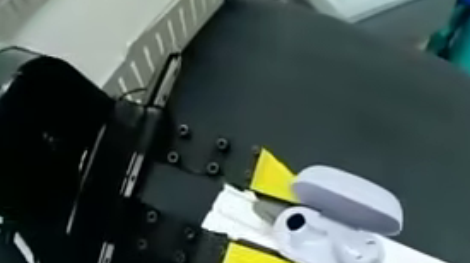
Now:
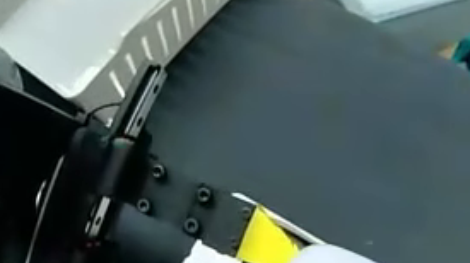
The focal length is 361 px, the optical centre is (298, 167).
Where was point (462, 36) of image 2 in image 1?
[432, 30]
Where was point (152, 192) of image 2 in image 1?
[180, 147]
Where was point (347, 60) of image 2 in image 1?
[325, 55]
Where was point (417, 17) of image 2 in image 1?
[387, 16]
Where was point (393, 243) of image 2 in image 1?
hidden
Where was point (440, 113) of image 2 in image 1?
[411, 93]
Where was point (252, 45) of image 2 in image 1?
[239, 49]
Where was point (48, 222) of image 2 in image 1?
[90, 183]
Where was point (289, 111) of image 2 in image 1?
[278, 103]
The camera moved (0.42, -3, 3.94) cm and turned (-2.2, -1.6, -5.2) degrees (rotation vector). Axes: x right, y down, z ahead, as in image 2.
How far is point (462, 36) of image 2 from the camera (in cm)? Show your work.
In image 1: (432, 30)
Lens distortion: too large to triangulate
Depth ≈ 68.1 cm
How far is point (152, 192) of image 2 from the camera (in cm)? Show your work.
In image 1: (180, 147)
Lens distortion: too large to triangulate
Depth ≈ 12.7 cm
